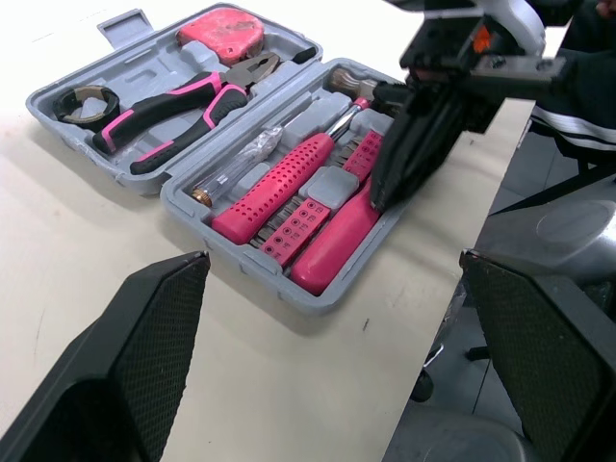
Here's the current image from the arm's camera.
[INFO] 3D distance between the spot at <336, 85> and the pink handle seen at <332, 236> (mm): 153
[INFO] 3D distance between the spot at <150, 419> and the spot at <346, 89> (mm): 279
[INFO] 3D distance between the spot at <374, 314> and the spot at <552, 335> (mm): 135
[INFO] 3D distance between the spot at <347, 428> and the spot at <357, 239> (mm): 92
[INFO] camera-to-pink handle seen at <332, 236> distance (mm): 203
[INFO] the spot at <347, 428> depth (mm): 167
